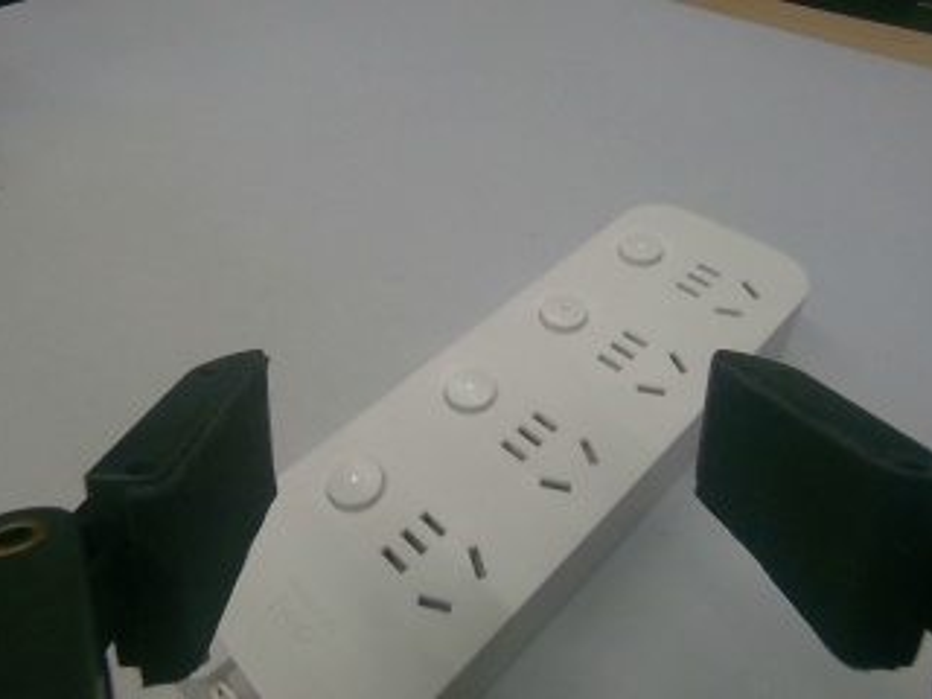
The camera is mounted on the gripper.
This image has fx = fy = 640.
- Teleop here, how wide is the round white switch button located at <359, 479> so I can set the jaws? Report lengths in inches.
= 0.6
